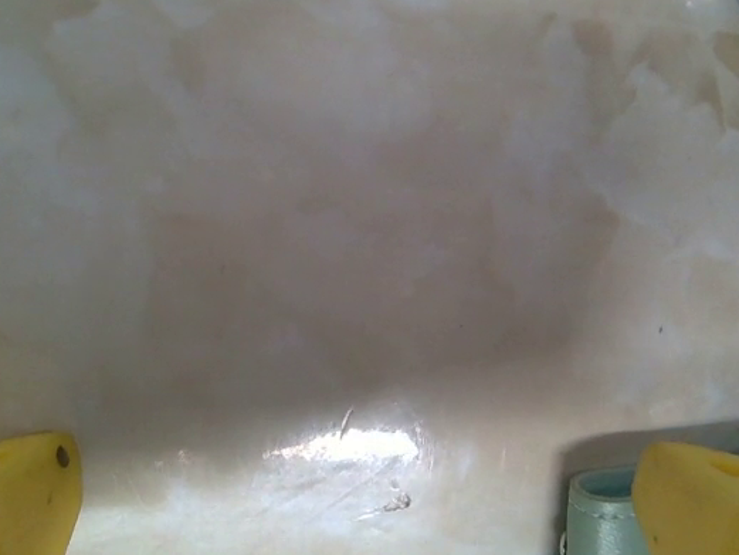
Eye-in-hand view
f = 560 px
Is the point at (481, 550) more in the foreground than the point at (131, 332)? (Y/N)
N.
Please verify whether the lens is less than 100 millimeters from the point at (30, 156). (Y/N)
Y.
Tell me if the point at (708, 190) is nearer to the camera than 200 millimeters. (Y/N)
Y.
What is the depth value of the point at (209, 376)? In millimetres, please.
About 98 millimeters.
